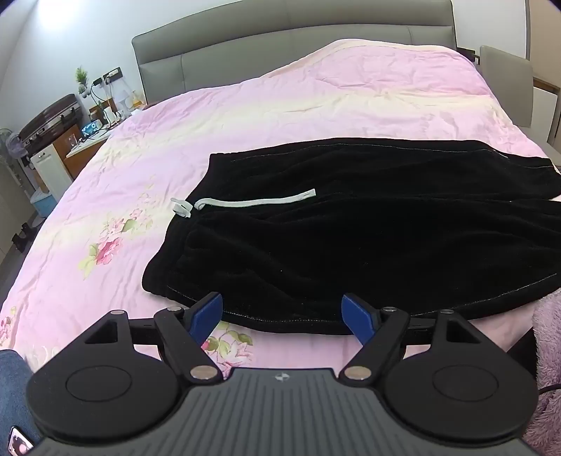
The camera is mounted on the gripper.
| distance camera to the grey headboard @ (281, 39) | 1090 mm. |
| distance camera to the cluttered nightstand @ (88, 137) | 1473 mm. |
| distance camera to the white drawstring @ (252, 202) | 481 mm. |
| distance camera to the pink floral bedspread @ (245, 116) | 789 mm. |
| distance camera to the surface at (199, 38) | 1120 mm. |
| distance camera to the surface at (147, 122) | 944 mm. |
